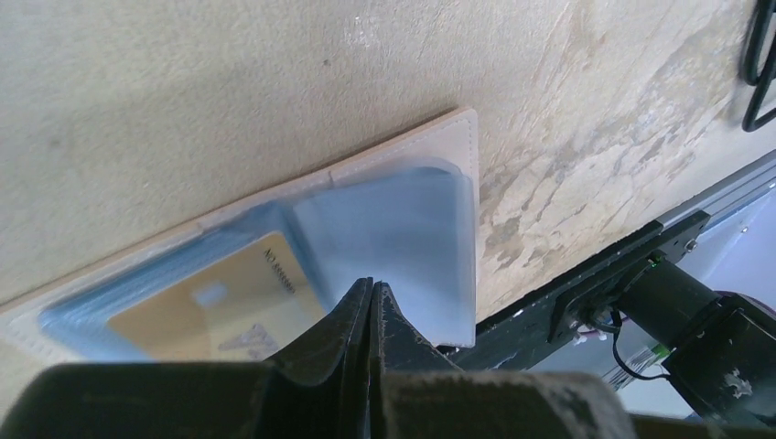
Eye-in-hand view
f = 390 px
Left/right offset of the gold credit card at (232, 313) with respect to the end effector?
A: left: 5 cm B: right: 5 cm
A
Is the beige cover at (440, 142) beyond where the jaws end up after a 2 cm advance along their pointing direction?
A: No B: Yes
B
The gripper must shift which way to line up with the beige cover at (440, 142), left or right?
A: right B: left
A
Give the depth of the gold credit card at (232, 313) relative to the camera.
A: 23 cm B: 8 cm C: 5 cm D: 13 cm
D
